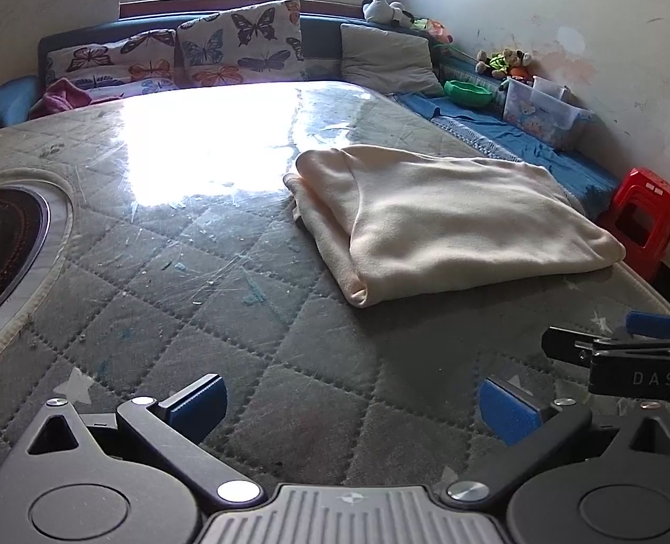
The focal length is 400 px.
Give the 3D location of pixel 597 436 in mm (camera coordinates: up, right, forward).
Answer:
(-40, 64, 74)

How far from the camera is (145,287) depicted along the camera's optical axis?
0.216 meters

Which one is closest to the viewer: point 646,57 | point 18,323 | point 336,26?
point 18,323

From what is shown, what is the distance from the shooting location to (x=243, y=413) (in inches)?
6.61

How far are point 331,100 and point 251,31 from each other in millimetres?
1397

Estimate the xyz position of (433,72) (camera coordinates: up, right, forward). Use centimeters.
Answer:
(117.2, 56.3, 203.9)

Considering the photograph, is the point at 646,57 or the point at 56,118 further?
the point at 646,57

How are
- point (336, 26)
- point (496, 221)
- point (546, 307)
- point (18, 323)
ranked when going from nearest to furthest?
1. point (18, 323)
2. point (546, 307)
3. point (496, 221)
4. point (336, 26)

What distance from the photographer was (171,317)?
0.665ft

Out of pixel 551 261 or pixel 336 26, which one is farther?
pixel 336 26

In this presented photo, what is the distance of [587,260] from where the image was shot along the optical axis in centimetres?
30.1

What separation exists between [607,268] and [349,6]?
269.1cm

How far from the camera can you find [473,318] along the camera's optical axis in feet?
0.779

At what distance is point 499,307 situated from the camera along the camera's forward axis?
0.249 m

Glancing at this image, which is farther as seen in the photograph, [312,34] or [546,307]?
[312,34]

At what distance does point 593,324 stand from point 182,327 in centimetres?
28.7

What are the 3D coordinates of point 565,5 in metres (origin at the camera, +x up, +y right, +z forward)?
(1.469, 1.224, 1.484)

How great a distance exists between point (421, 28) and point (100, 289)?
8.332 ft

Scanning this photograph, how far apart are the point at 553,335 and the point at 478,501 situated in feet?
0.606

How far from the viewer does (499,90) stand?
1.859 m

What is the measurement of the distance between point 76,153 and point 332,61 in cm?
190.8

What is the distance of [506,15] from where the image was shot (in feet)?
6.024

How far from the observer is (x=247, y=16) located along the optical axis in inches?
59.75
